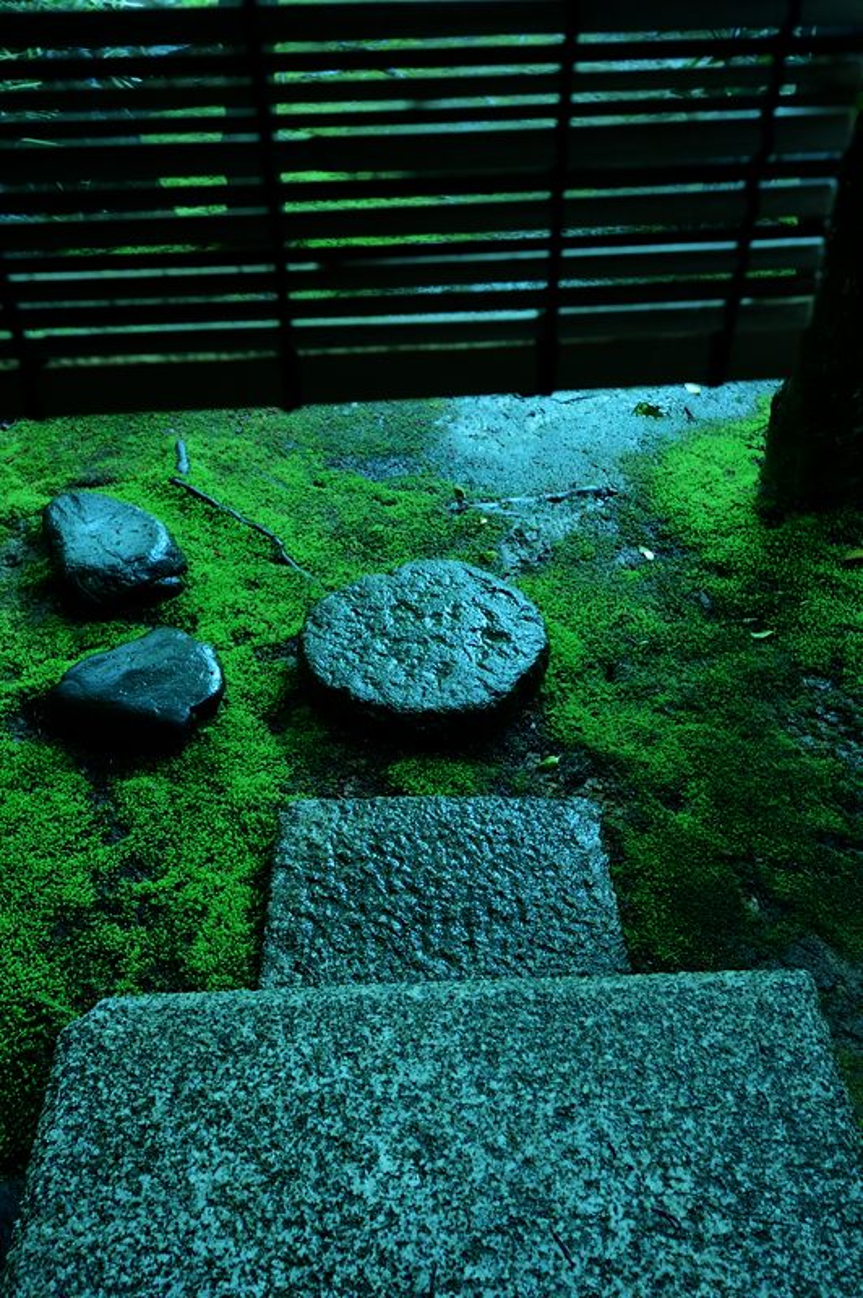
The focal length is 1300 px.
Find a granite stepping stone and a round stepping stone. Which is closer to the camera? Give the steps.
Granite stepping stone: at (440, 889), depth ≈ 178.9 cm
Round stepping stone: at (424, 644), depth ≈ 212.1 cm
Comparison: 178.9 < 212.1
Closer: granite stepping stone
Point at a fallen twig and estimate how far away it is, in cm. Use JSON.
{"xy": [532, 500], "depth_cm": 263.1}
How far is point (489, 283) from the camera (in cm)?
114.6
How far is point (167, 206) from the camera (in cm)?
110.0
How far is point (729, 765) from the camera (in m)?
2.028
